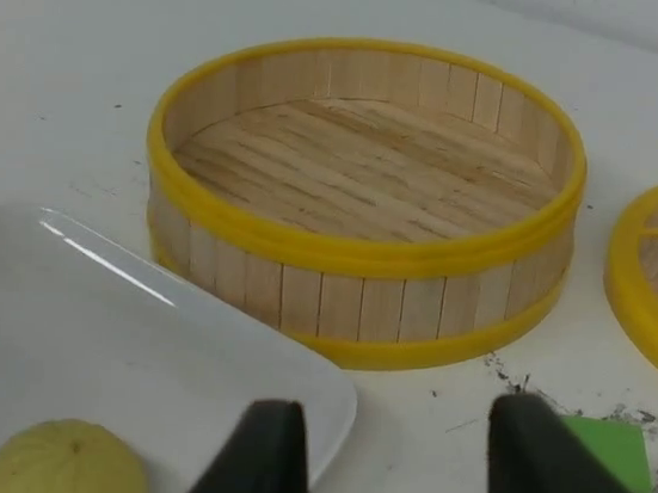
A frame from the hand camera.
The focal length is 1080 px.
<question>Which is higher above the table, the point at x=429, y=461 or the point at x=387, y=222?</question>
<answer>It's the point at x=387, y=222.</answer>
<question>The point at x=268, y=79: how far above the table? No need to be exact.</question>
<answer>Its height is 49 mm.</answer>
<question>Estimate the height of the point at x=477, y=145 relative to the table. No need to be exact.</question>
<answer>It's 30 mm up.</answer>
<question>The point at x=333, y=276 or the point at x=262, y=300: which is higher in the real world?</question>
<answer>The point at x=333, y=276 is higher.</answer>
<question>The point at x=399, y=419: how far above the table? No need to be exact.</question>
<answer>It's 0 mm up.</answer>
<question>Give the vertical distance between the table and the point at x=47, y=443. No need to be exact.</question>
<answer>It's 48 mm up.</answer>
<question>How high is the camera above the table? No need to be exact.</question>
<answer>It's 324 mm up.</answer>
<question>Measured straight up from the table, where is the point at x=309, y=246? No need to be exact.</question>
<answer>It's 64 mm up.</answer>
